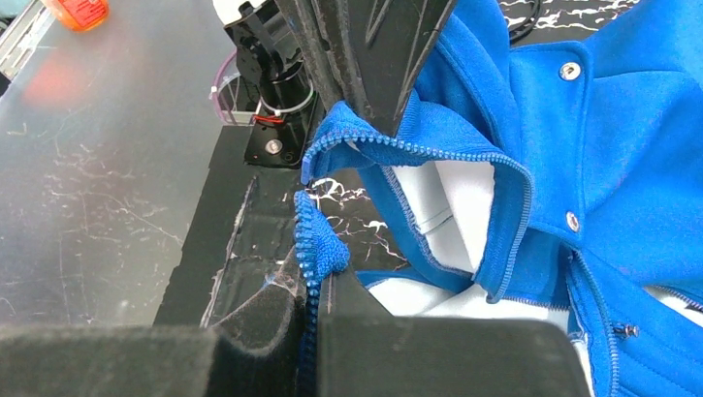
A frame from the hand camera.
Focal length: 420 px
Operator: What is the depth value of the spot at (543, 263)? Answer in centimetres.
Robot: 30.3
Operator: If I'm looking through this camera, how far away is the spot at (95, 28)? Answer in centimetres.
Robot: 66.5
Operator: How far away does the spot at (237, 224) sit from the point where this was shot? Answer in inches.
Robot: 17.8
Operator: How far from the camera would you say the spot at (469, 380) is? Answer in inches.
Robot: 1.2
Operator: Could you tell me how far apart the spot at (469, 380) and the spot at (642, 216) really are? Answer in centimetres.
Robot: 36.4
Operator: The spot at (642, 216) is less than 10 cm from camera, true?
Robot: no
